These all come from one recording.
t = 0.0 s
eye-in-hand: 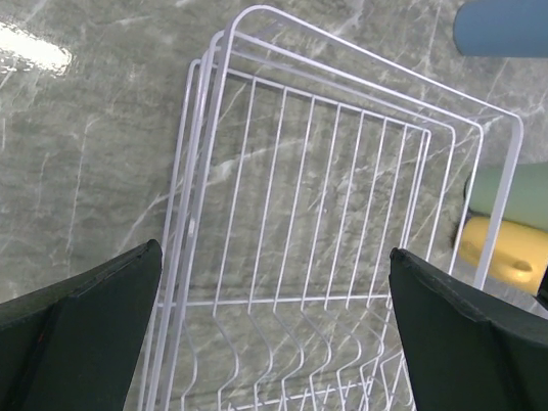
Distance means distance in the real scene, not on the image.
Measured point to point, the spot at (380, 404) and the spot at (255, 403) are 22.0 centimetres apart.
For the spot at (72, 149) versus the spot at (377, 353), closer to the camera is the spot at (72, 149).
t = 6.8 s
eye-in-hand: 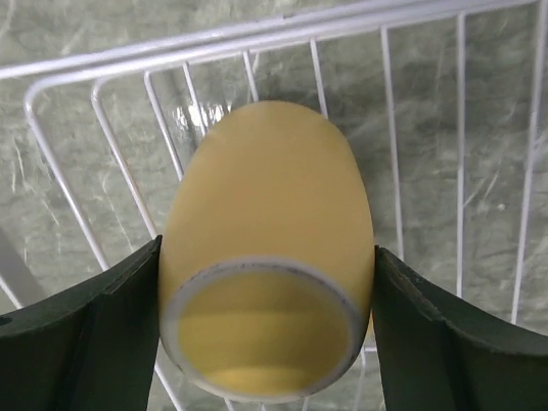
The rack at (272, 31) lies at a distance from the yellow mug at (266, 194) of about 10.7 centimetres.
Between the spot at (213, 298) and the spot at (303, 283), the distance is 2.4 centimetres.
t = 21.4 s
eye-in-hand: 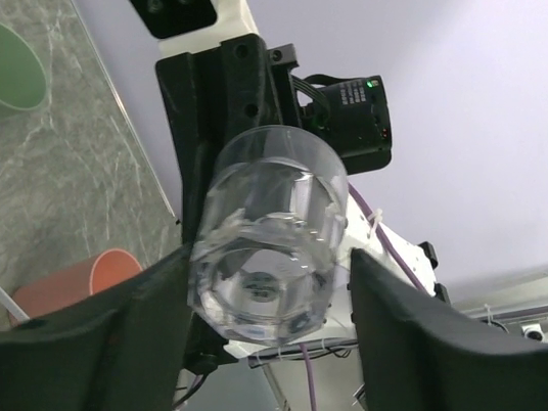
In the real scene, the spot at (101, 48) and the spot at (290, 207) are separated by 76.6 centimetres, point to point.
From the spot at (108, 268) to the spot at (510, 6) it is 73.6 centimetres.
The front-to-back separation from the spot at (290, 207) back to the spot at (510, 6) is 51.6 centimetres.
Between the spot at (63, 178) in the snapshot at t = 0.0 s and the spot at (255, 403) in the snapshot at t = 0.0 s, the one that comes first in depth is the spot at (63, 178) in the snapshot at t = 0.0 s.
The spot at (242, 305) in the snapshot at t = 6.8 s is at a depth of 10.2 centimetres.
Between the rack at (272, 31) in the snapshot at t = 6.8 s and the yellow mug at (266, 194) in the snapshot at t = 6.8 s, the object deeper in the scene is the rack.
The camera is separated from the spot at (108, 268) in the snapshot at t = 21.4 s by 46.3 centimetres.
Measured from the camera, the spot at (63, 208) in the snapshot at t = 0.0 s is 29.0 centimetres away.
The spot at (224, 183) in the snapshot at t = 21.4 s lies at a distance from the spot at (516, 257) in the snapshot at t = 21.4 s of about 87.7 centimetres.
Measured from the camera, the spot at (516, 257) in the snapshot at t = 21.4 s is 83.0 centimetres away.
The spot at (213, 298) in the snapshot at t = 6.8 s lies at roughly 10.3 centimetres from the camera.
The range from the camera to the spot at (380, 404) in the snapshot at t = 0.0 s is 53.5 centimetres.
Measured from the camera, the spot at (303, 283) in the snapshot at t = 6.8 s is 9.7 centimetres away.
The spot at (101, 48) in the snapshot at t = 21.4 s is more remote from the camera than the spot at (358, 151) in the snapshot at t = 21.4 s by 46.8 centimetres.
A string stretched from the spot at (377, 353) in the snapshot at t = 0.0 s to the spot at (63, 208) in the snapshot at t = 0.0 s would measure 40.3 centimetres.
